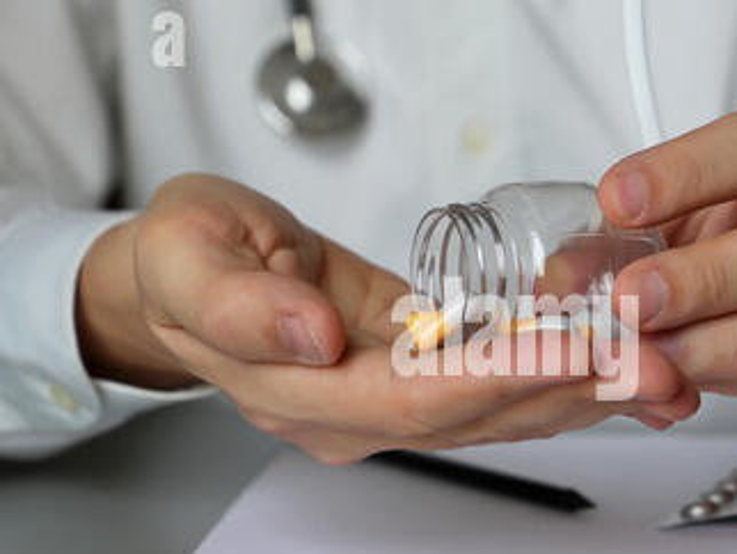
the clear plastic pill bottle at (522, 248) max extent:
7 centimeters.
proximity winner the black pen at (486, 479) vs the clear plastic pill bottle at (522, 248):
The clear plastic pill bottle.
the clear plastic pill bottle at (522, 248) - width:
4 centimeters.
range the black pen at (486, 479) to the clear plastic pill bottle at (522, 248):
12 centimeters.
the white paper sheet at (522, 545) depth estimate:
60 centimeters.
